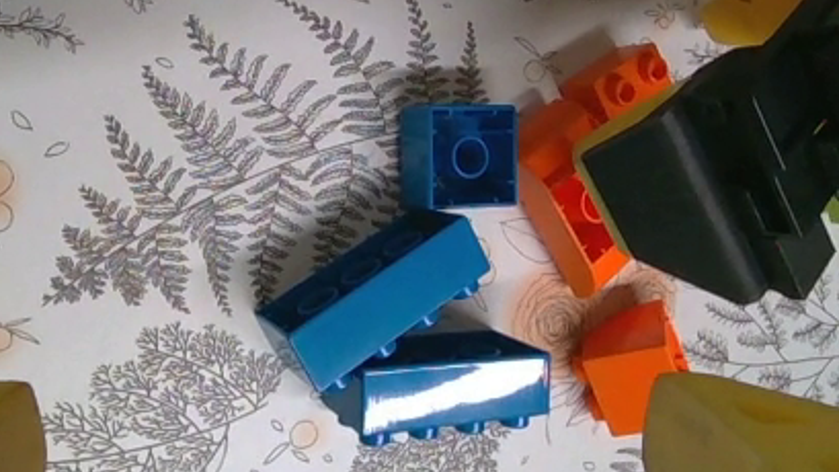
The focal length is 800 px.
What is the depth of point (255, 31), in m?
0.245
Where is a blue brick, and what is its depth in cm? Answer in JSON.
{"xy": [460, 380], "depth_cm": 23.3}
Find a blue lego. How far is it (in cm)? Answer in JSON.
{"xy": [388, 288], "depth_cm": 22.5}
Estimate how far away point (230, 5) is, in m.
0.242
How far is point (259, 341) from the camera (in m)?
0.243
